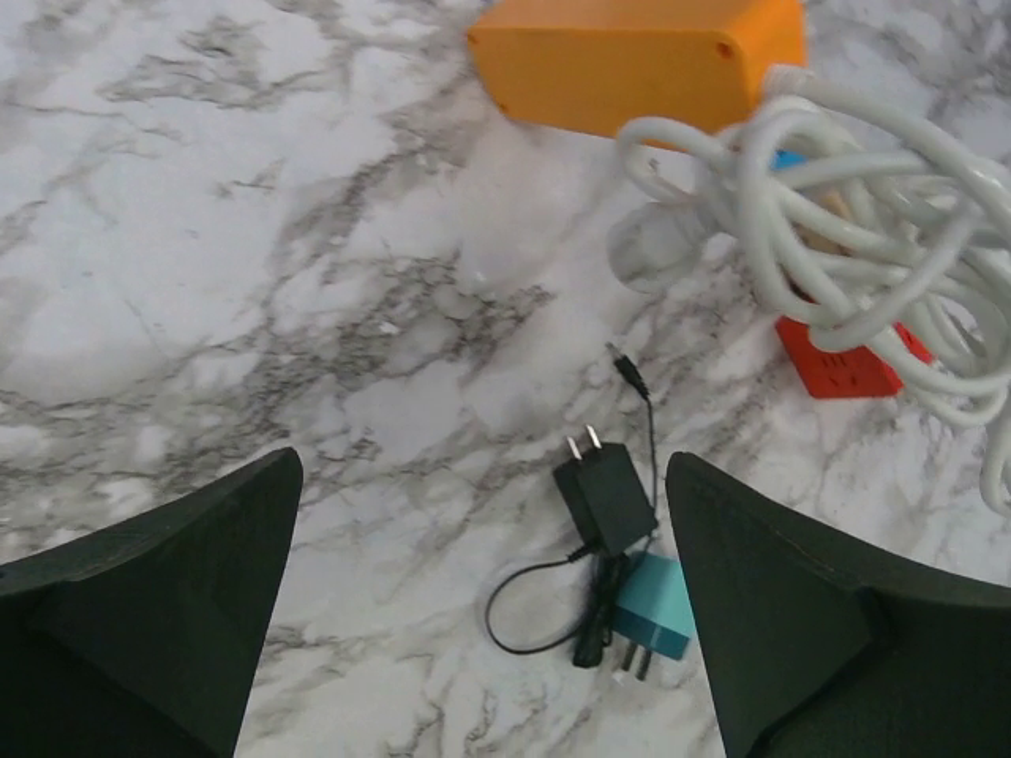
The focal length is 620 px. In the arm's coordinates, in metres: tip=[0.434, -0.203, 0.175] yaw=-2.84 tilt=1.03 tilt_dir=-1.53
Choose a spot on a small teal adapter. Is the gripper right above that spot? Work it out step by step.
Small teal adapter: at (654, 619)
Where the gripper would land: (369, 459)
Offset right in the image ≈ 0.133 m
Offset up in the image ≈ -0.079 m
Image right, in the arm's axes = (cos(yaw), sin(yaw)) = (cos(-2.84), sin(-2.84)) = (-0.955, -0.297)
Image up, in the arm's axes = (-sin(yaw), cos(yaw)) = (0.297, -0.955)
Move = offset right × image right + offset up × image up = 0.133 × (-0.955, -0.297) + (-0.079) × (0.297, -0.955) = (-0.150, 0.036) m
New position = tip + move = (0.434, -0.203) + (-0.150, 0.036) = (0.284, -0.167) m
Length of the move = √((-0.150)² + 0.036²) = 0.154 m
Lined up (within 0.02 m)? 0.154 ≥ 0.02, so no
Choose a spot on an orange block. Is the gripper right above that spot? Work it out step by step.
Orange block: at (588, 67)
Where the gripper would land: (369, 459)
Offset right in the image ≈ 0.070 m
Offset up in the image ≈ 0.160 m
Image right, in the arm's axes = (cos(yaw), sin(yaw)) = (cos(-2.84), sin(-2.84)) = (-0.955, -0.297)
Image up, in the arm's axes = (-sin(yaw), cos(yaw)) = (0.297, -0.955)
Move = offset right × image right + offset up × image up = 0.070 × (-0.955, -0.297) + 0.160 × (0.297, -0.955) = (-0.019, -0.174) m
New position = tip + move = (0.434, -0.203) + (-0.019, -0.174) = (0.415, -0.377) m
Length of the move = √((-0.019)² + (-0.174)²) = 0.175 m
Lined up (within 0.02 m)? 0.175 ≥ 0.02, so no
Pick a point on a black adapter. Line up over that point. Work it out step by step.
Black adapter: at (597, 482)
Where the gripper would land: (369, 459)
Offset right in the image ≈ 0.108 m
Offset up in the image ≈ -0.012 m
Image right, in the arm's axes = (cos(yaw), sin(yaw)) = (cos(-2.84), sin(-2.84)) = (-0.955, -0.297)
Image up, in the arm's axes = (-sin(yaw), cos(yaw)) = (0.297, -0.955)
Move = offset right × image right + offset up × image up = 0.108 × (-0.955, -0.297) + (-0.012) × (0.297, -0.955) = (-0.107, -0.021) m
New position = tip + move = (0.434, -0.203) + (-0.107, -0.021) = (0.327, -0.224) m
Length of the move = √((-0.107)² + (-0.021)²) = 0.109 m
Lined up already (within 0.02 m)? 0.109 ≥ 0.02, so no
